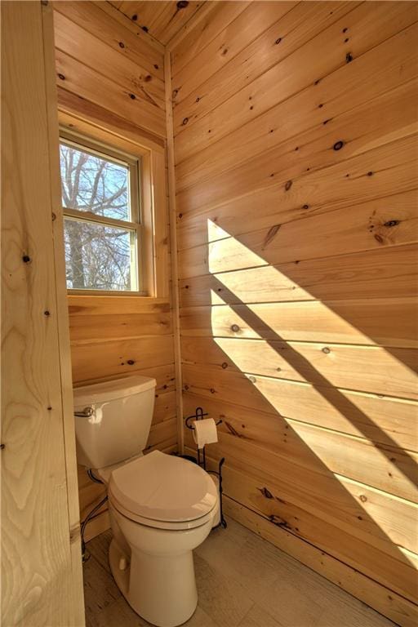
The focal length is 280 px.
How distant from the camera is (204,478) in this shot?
1135 millimetres

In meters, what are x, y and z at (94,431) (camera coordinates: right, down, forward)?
(-0.51, 0.52, 1.25)

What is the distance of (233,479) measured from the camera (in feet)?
5.03

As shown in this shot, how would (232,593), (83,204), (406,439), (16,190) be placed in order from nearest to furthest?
(16,190) → (406,439) → (232,593) → (83,204)

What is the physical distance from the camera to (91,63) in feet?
4.85

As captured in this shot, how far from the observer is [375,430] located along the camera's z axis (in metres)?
1.05

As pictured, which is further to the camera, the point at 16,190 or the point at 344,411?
the point at 344,411

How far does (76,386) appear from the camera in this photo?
1.39 m

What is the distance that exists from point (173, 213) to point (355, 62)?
1.12m

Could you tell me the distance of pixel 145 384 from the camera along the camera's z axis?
1417mm

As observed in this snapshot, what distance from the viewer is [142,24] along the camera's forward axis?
1.65 meters

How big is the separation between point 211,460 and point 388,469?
0.94 metres

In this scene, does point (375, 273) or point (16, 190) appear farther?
point (375, 273)

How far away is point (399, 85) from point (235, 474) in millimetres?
1799

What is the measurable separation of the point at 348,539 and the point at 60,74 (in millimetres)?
2428

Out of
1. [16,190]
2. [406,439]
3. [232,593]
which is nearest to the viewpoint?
[16,190]

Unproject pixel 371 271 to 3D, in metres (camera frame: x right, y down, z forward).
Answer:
(0.59, -0.15, 1.03)

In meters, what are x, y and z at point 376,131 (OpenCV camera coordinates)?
(0.59, -0.64, 1.00)

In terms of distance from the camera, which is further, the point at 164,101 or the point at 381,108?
the point at 164,101

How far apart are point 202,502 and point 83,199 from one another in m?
1.54

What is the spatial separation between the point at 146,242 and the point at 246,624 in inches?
71.2

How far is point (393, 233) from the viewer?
0.98 meters

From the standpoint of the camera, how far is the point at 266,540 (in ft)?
4.59
